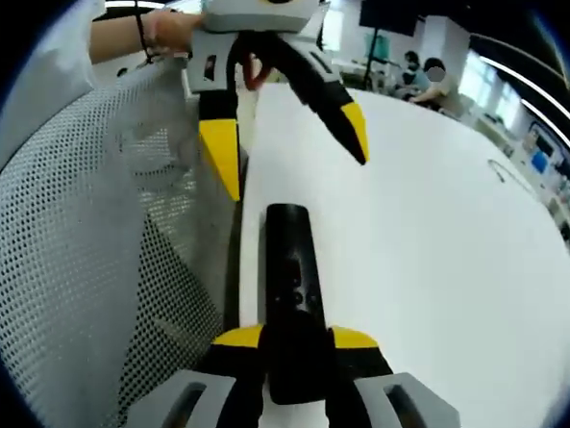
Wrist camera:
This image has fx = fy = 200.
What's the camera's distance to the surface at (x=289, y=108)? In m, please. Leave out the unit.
0.394
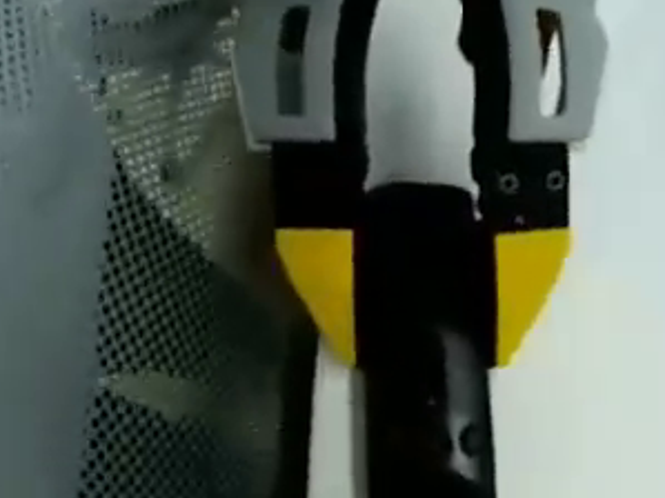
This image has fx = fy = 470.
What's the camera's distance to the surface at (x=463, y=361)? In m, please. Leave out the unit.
0.129
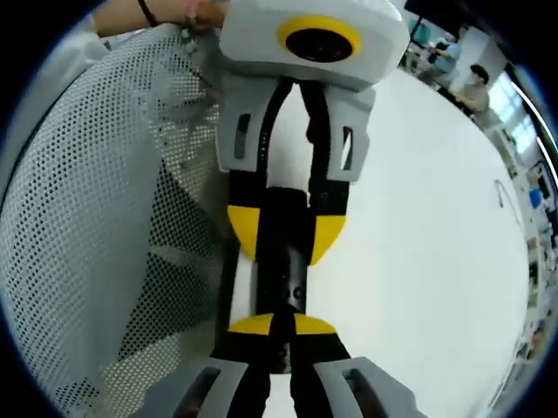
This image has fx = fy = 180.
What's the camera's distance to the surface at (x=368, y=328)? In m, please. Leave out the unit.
0.131
